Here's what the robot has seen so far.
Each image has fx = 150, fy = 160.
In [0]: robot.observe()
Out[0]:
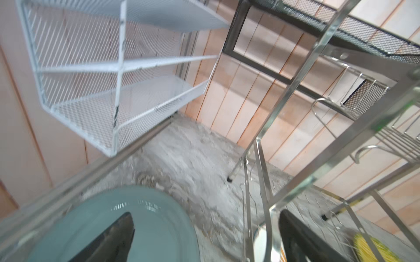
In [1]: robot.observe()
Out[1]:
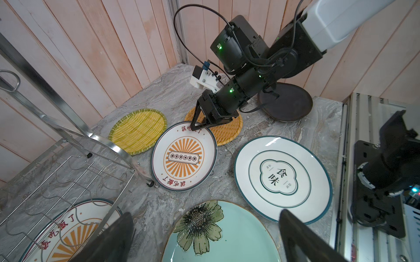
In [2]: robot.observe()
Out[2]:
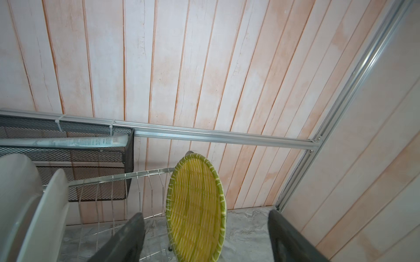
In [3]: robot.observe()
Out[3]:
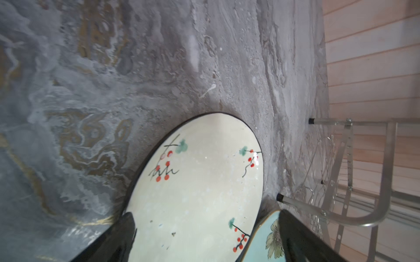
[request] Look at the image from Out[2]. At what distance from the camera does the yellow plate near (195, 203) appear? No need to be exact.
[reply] About 27 cm from the camera.
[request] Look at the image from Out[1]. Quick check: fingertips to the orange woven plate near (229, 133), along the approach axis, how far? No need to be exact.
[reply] 31 cm from the fingertips.
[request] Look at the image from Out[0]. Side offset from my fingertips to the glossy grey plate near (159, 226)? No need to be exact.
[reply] My estimate is 8 cm to the left.
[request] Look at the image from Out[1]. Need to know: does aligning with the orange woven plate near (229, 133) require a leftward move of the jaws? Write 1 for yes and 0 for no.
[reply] 0
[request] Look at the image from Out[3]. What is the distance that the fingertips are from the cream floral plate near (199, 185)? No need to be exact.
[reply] 7 cm.
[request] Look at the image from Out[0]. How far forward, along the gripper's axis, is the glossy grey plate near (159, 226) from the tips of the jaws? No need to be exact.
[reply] That'd be 10 cm.
